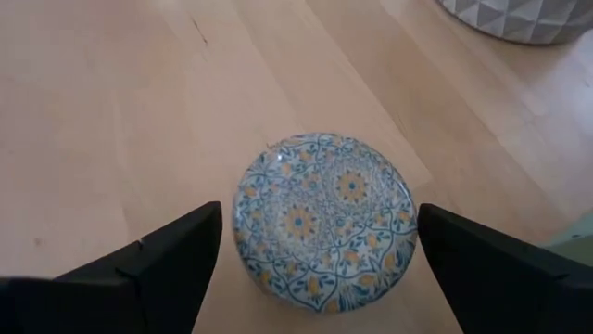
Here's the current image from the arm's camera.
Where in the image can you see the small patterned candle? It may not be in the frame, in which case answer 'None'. <322, 221>
